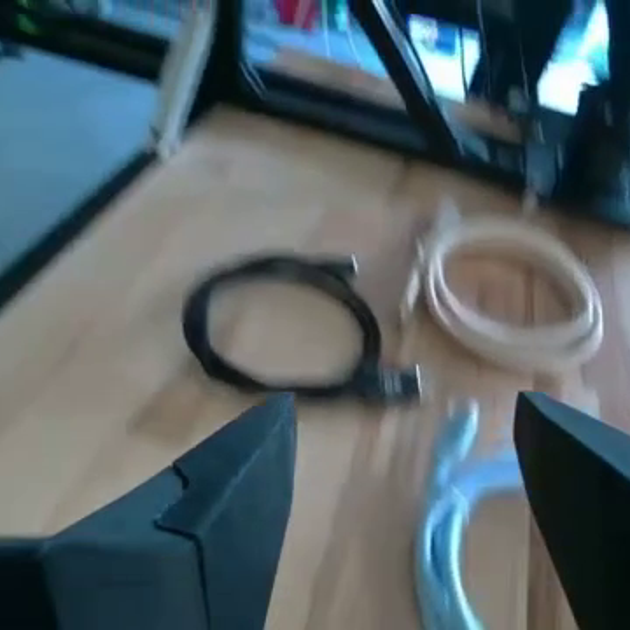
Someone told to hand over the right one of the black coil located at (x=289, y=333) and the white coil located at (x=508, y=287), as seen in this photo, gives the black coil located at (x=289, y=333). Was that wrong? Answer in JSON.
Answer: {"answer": "yes"}
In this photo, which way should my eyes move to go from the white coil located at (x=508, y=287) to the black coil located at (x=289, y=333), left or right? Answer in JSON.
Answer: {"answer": "left"}
